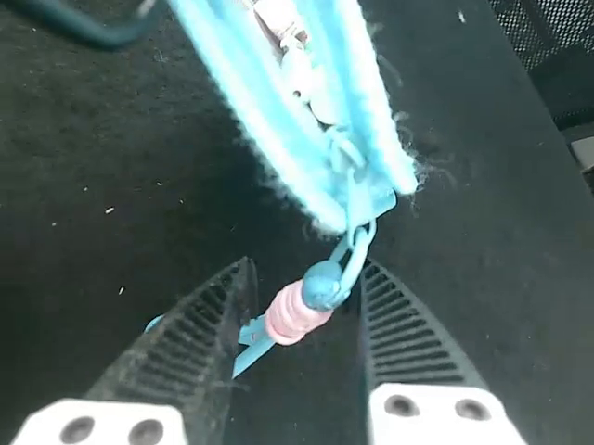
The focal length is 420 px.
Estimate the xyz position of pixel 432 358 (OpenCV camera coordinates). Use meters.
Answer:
(0.030, 0.031, 0.092)

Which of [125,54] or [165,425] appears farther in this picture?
[125,54]

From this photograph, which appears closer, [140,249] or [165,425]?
[165,425]

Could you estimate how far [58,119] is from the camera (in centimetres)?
21.5

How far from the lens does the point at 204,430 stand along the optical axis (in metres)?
0.084

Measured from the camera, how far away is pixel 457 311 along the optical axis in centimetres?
28.9

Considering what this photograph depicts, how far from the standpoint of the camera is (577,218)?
38.3 centimetres

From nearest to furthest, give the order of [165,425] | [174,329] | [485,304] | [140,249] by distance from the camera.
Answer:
1. [165,425]
2. [174,329]
3. [140,249]
4. [485,304]

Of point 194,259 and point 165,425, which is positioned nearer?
point 165,425

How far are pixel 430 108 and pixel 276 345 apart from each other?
23.0 cm

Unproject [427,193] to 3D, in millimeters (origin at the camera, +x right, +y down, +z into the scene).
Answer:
(100, -18, 311)

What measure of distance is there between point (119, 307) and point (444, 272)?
0.211 m

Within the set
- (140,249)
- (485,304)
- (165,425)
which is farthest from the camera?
(485,304)

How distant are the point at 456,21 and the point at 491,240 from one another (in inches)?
8.43

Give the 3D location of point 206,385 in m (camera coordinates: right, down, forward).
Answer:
(-0.018, 0.035, 0.088)

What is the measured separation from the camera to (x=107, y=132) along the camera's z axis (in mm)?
223

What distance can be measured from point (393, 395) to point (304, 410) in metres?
0.160

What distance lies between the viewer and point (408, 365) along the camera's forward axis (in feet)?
0.297

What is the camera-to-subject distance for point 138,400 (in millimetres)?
82

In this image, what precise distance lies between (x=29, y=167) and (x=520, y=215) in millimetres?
349

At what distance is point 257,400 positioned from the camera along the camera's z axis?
0.215 metres

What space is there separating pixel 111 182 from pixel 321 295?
148mm

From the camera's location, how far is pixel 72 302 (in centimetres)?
19.4
